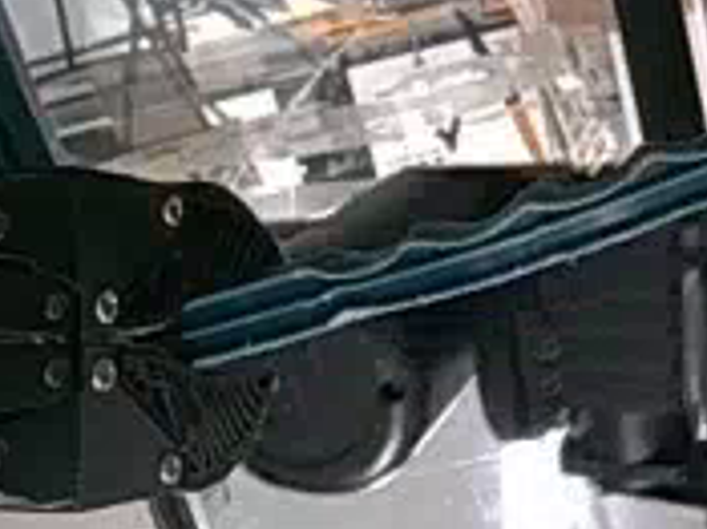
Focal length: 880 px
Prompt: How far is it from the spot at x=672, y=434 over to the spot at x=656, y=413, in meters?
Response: 0.010 meters.

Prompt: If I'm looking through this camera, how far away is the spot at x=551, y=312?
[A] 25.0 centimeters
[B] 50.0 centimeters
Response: A

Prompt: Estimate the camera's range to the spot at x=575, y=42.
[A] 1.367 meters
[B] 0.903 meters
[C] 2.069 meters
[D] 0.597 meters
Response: D

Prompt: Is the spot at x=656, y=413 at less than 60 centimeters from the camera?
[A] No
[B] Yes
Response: B

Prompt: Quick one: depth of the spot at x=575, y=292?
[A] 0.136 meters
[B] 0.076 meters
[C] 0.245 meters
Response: C

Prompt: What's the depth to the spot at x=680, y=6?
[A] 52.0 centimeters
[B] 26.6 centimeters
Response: A

